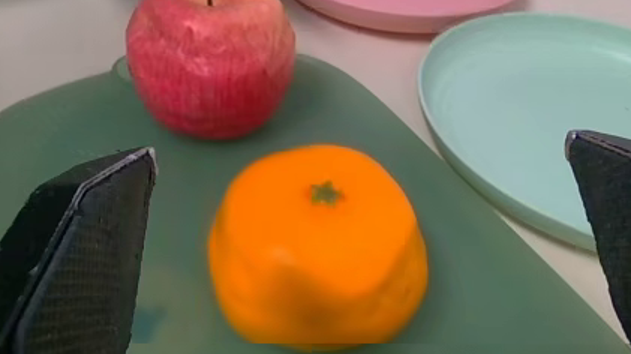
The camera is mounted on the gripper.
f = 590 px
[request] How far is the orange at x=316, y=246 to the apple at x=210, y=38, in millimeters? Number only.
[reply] 107
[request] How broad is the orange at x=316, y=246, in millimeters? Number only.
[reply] 73
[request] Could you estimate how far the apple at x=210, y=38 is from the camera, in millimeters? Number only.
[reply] 247
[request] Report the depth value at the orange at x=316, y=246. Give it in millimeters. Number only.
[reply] 183
